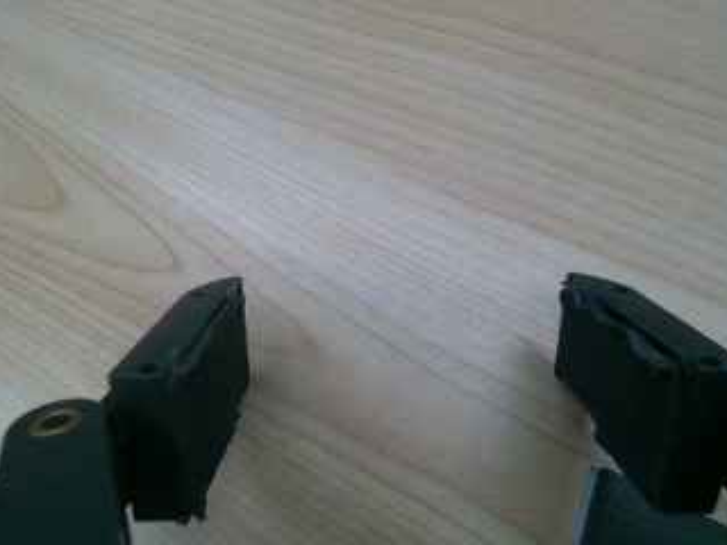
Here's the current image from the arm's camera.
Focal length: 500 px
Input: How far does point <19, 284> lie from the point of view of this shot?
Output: Roughly 11.8 cm.
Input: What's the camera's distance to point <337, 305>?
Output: Roughly 11.5 cm.
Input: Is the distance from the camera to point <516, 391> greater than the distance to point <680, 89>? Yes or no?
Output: No.
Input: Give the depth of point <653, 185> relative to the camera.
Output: Roughly 13.4 cm.
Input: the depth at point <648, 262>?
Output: Roughly 12.1 cm.
